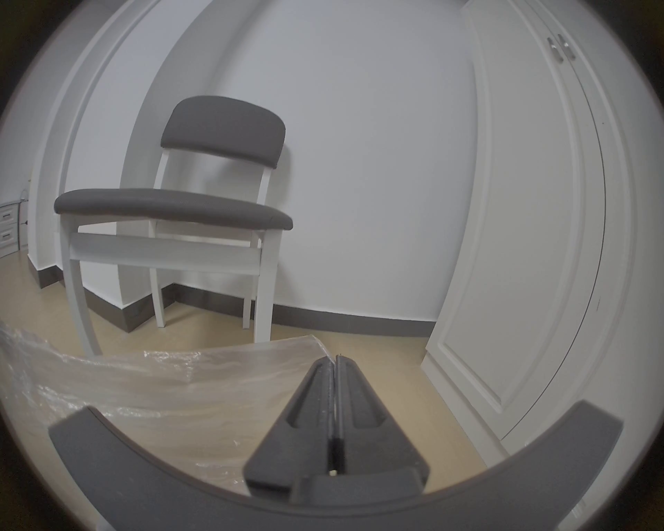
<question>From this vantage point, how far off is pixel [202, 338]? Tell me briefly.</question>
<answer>I'd estimate 50.7 centimetres.</answer>
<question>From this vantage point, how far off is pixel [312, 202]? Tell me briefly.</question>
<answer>I'd estimate 63.2 centimetres.</answer>
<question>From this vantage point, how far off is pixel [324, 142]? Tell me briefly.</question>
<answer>I'd estimate 58.7 centimetres.</answer>
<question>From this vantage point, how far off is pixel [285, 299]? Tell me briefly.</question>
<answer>I'd estimate 69.5 centimetres.</answer>
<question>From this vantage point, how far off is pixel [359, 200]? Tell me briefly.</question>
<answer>I'd estimate 64.8 centimetres.</answer>
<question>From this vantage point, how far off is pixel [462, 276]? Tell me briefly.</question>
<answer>I'd estimate 48.1 centimetres.</answer>
